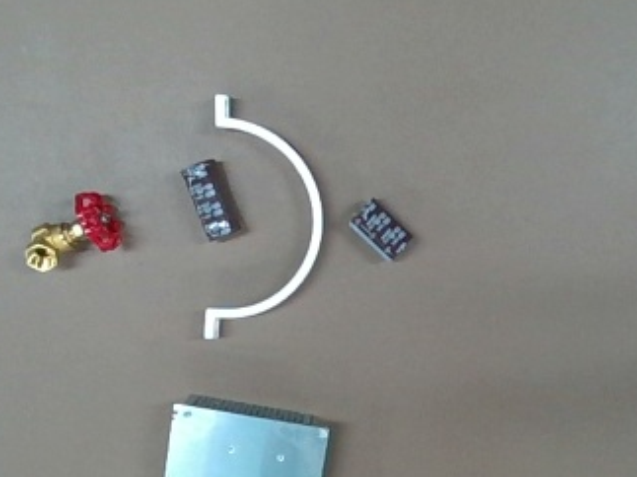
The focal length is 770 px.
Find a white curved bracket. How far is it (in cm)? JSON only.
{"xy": [225, 121], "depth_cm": 61.4}
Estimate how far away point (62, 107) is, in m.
0.632
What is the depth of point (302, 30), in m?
0.618
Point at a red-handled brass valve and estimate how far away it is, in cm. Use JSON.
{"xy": [97, 225], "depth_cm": 60.4}
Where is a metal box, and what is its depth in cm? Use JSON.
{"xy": [243, 462], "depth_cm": 63.8}
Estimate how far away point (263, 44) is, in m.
0.620
